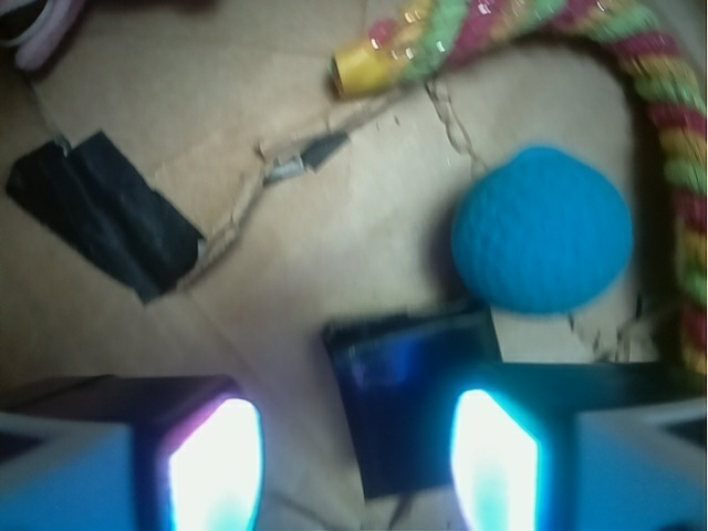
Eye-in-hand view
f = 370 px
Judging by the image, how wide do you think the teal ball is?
The true width of the teal ball is 1.6 inches.
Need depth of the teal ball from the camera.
Seen from the camera, the teal ball lies at a depth of 3.0 inches.
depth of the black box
The black box sits 3.4 inches from the camera.
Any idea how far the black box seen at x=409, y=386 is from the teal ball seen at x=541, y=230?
The black box and the teal ball are 1.8 inches apart.
